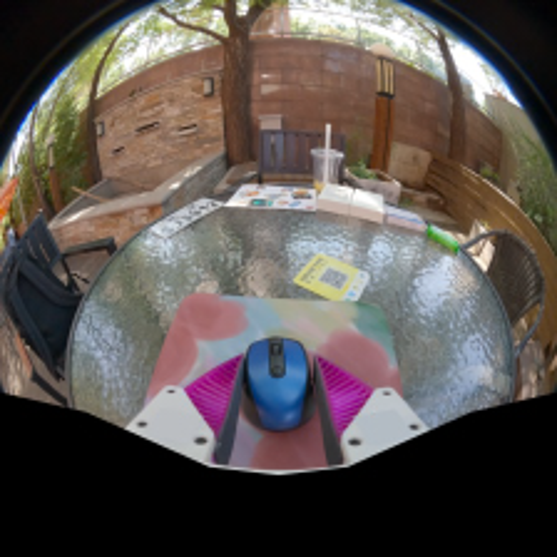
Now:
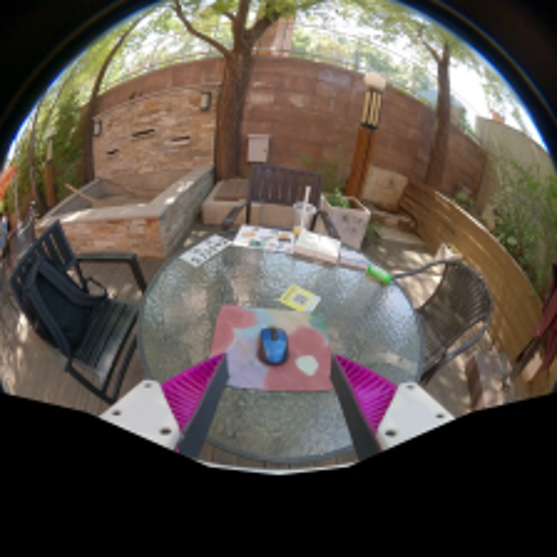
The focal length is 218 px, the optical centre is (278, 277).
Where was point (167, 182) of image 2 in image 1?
[176, 171]
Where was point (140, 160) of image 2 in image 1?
[147, 154]
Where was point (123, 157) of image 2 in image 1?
[129, 154]
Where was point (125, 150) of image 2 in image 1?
[131, 146]
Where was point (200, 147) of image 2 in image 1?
[208, 134]
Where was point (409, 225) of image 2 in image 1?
[438, 202]
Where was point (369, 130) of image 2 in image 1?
[386, 98]
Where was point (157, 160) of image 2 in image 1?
[165, 152]
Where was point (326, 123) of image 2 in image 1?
[340, 99]
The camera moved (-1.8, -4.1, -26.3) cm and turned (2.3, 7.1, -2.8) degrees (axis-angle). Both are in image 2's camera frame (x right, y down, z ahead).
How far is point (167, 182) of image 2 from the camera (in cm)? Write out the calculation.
Same point in image 1: (176, 171)
Lens distortion: too large to triangulate
Estimated depth ≈ 295.9 cm
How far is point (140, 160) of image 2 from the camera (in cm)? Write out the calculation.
Same point in image 1: (147, 154)
Lens distortion: too large to triangulate
Estimated depth ≈ 263.6 cm
